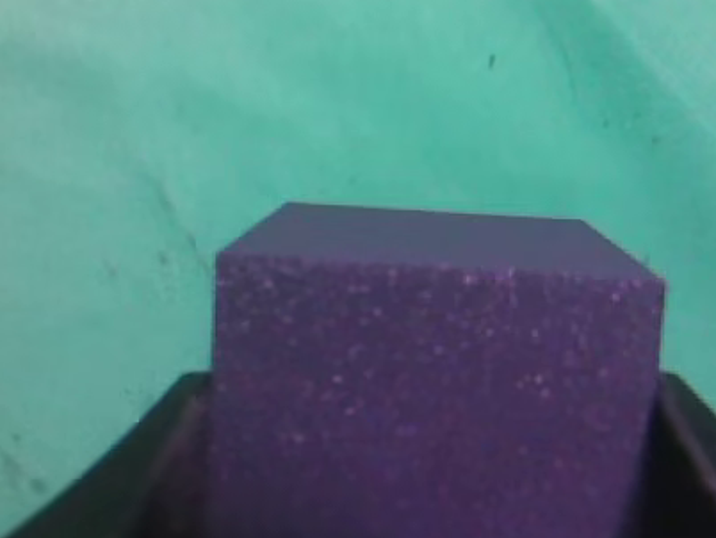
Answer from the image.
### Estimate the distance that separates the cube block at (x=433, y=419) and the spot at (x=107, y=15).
roughly 10.2 centimeters

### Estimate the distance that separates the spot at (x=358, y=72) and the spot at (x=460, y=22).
roughly 2.2 centimeters

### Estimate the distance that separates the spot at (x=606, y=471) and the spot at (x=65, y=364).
roughly 11.3 centimeters

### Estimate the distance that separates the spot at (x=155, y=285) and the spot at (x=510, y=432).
roughly 8.9 centimeters

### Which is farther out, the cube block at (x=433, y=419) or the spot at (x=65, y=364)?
I'd go with the spot at (x=65, y=364).

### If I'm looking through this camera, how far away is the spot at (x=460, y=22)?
Close to 16.3 centimeters.

